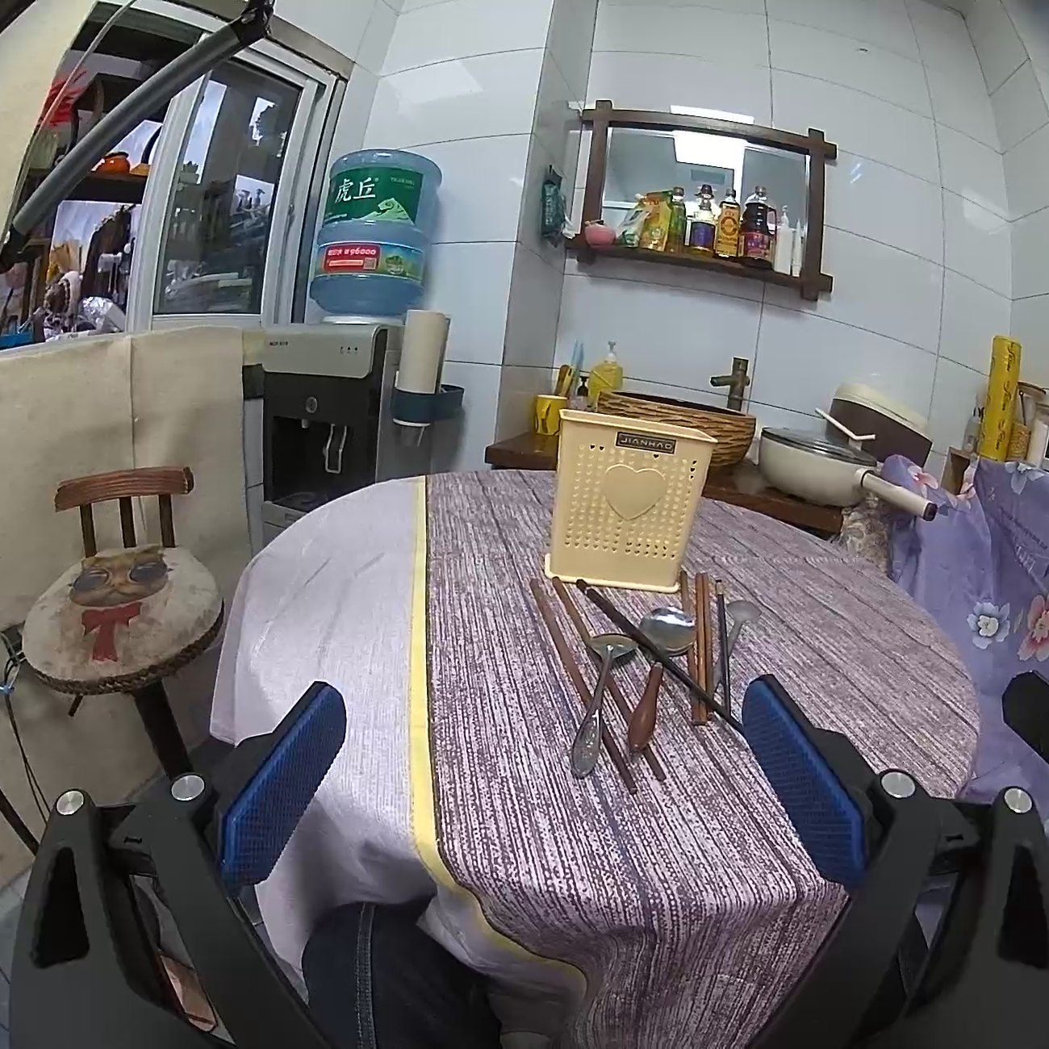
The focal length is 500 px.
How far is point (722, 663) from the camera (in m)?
0.36
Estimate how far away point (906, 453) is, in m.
0.98
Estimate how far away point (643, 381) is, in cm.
137.8
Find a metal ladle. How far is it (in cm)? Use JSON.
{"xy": [612, 646], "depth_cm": 35.1}
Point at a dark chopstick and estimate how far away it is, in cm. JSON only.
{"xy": [540, 595], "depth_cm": 43.5}
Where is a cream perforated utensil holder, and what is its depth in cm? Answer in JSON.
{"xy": [629, 478], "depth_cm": 43.3}
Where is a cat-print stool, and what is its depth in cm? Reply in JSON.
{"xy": [131, 613], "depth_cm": 45.2}
